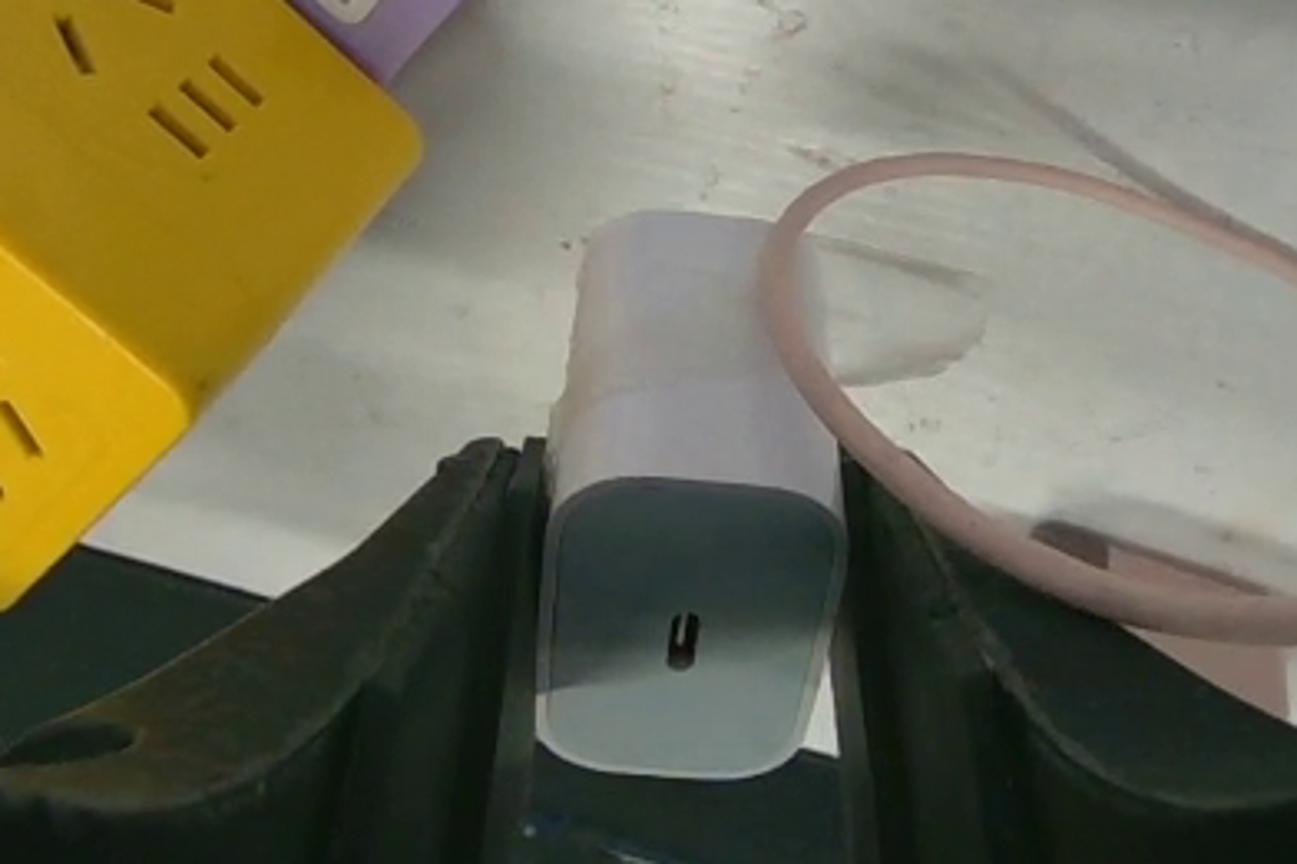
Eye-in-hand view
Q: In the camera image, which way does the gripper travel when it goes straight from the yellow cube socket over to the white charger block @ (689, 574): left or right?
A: Right
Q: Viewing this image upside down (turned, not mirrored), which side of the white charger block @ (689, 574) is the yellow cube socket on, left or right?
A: Right
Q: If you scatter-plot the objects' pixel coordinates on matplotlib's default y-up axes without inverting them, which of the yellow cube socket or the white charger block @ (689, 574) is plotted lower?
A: The yellow cube socket
